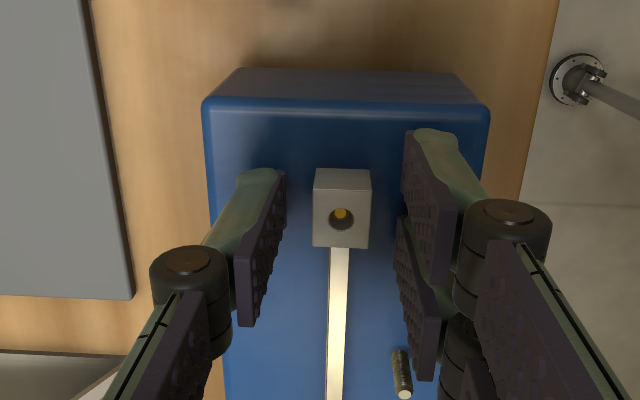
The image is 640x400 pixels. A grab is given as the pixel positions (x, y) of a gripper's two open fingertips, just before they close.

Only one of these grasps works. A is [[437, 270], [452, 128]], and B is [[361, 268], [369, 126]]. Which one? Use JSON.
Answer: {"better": "B", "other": "misses"}

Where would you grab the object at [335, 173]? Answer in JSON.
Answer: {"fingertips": [[277, 198], [406, 203]]}

